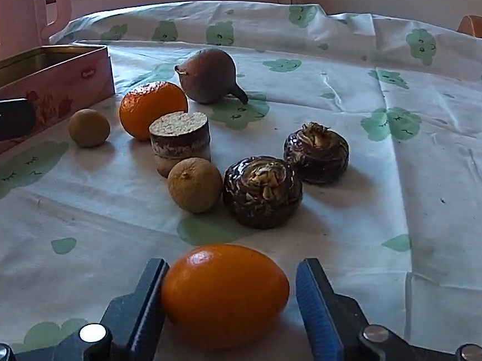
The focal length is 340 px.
1. The brown fruit at <206, 73> is where the small tan fruit at <194, 181> needs to go. Does it have to move closer to the camera or farther from the camera?
farther
2. Is the small tan fruit at <194, 181> located up or down from the brown fruit at <206, 73>, as seen in the picture?
down
3. Is a gripper opening of 1cm too small to fit around the small tan fruit at <194, 181>? Write 1 for yes and 0 for no.
1
